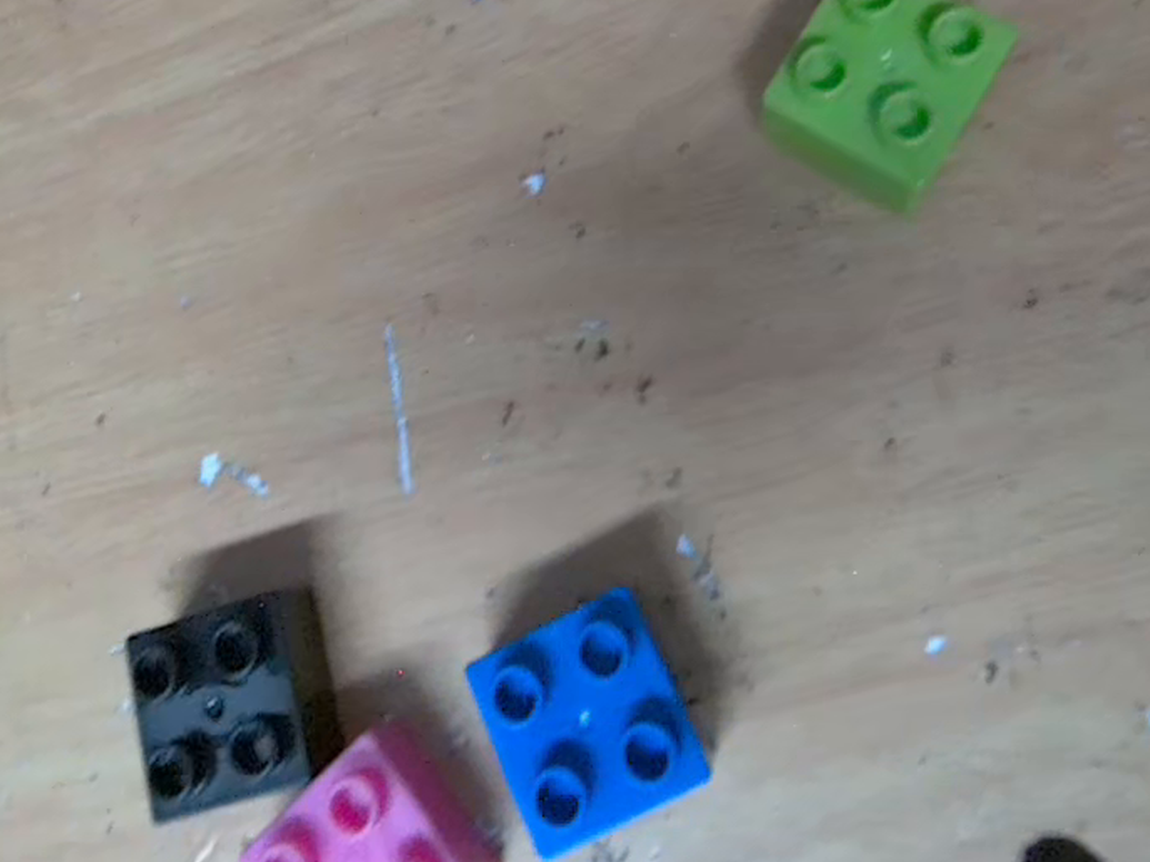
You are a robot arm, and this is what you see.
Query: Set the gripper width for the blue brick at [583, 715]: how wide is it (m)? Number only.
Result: 0.032
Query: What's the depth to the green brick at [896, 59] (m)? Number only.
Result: 0.198
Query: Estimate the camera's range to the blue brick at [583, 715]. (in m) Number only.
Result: 0.187
